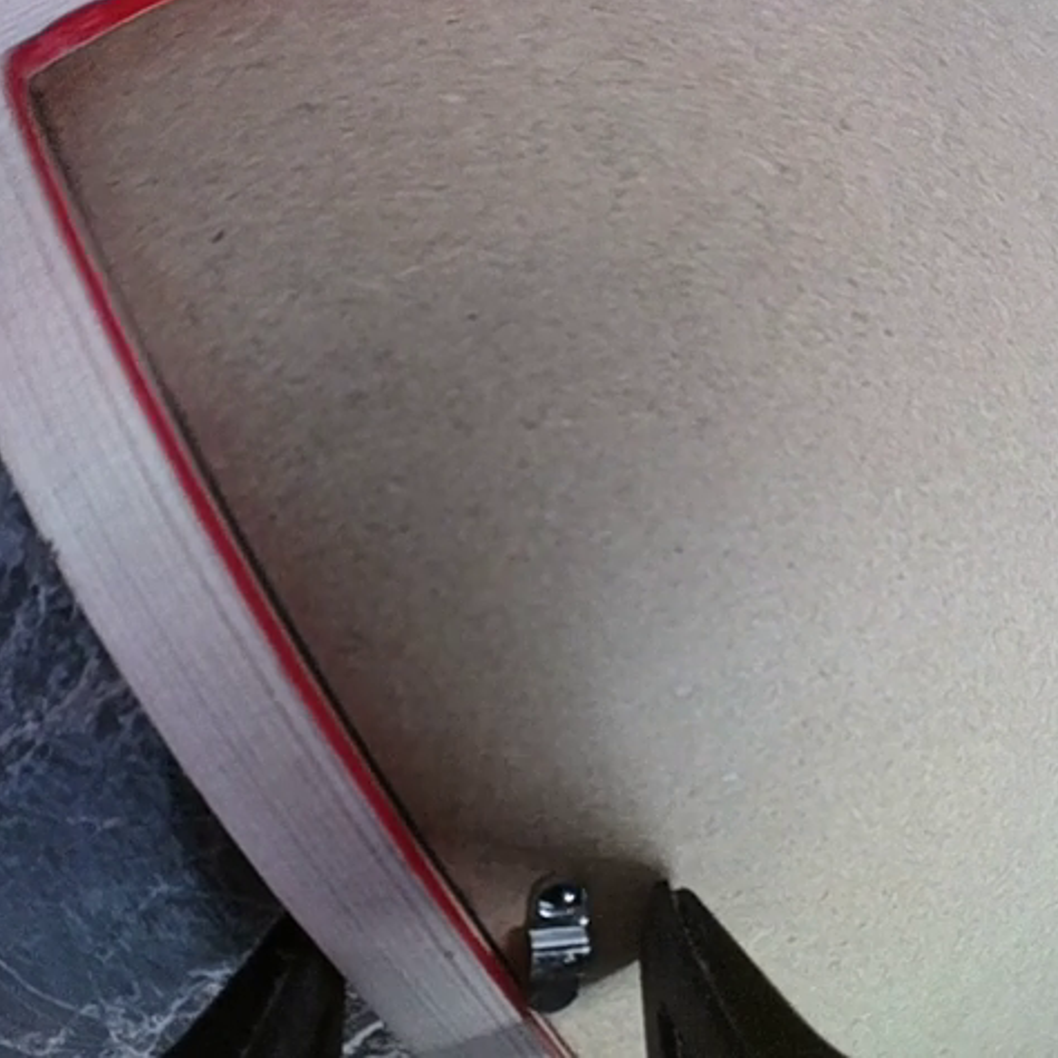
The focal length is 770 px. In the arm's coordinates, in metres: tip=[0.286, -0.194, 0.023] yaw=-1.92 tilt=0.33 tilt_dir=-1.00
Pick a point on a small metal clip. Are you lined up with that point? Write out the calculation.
Small metal clip: at (556, 918)
Where the gripper would land: (491, 922)
Offset right in the image ~ 0.009 m
Offset up in the image ~ 0.000 m
Image right, in the arm's axes = (cos(yaw), sin(yaw)) = (cos(-1.92), sin(-1.92)) = (-0.342, -0.940)
Image up, in the arm's axes = (-sin(yaw), cos(yaw)) = (0.940, -0.342)
Move = offset right * image right + offset up * image up = 0.009 * (-0.342, -0.940) + 0.000 * (0.940, -0.342) = (-0.003, -0.008) m
New position = tip + move = (0.286, -0.194) + (-0.003, -0.008) = (0.283, -0.202) m
Distance to move = sqrt((-0.003)**2 + (-0.008)**2) = 0.009 m
Lined up (within 0.02 m)? 0.009 < 0.02, so yes
